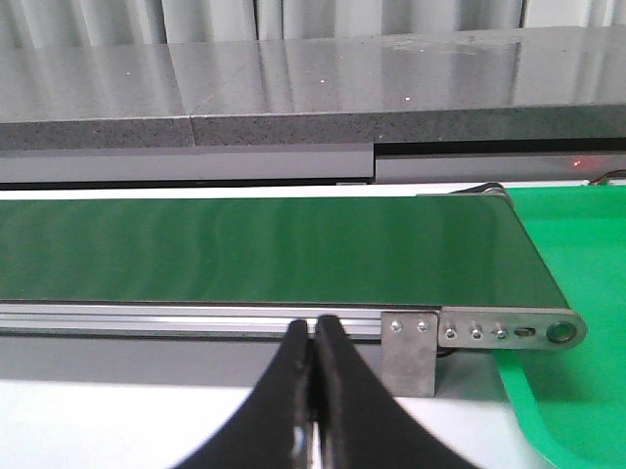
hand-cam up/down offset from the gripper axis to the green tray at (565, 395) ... 13 cm down.
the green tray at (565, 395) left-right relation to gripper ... Right.
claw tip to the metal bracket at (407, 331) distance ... 18 cm.
